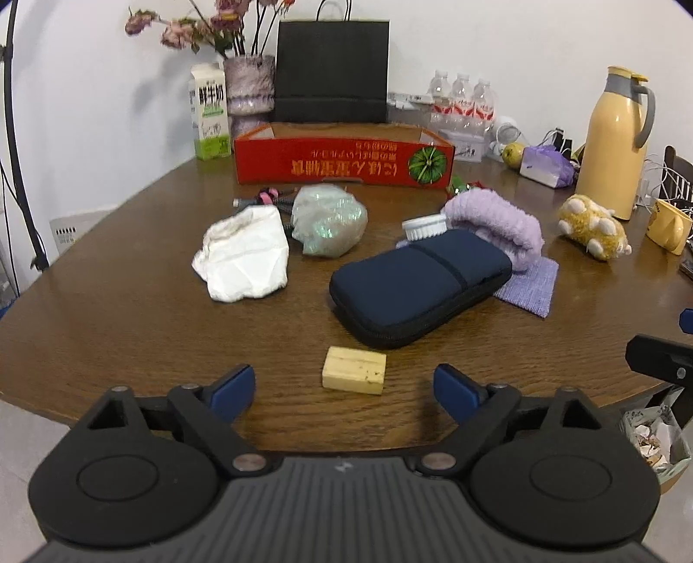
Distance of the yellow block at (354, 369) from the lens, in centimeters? about 16.2 centimeters
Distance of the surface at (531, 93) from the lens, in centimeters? about 69.9 centimeters
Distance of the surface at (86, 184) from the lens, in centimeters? about 80.1 centimeters
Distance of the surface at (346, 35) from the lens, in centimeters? about 55.6 centimeters
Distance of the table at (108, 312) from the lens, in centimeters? about 20.7 centimeters
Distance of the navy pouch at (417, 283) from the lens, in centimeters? about 19.9 centimeters
